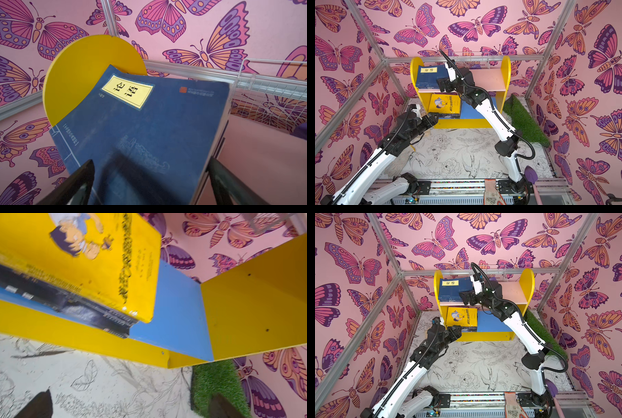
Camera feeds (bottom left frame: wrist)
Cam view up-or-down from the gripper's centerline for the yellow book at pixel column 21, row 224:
up
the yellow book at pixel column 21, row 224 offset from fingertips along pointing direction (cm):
13.4
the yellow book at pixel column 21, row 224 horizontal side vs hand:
left
